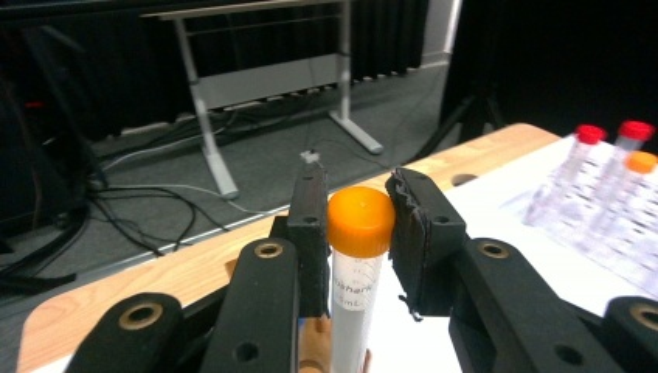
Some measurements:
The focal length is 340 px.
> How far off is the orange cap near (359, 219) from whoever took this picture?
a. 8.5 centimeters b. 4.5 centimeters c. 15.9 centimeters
a
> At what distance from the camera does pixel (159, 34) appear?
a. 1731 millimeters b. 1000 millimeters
a
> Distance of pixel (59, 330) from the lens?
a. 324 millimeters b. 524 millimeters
a
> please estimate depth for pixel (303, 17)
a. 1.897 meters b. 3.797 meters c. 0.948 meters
a
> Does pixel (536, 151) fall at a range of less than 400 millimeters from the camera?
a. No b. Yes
a
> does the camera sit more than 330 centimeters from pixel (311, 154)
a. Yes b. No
b
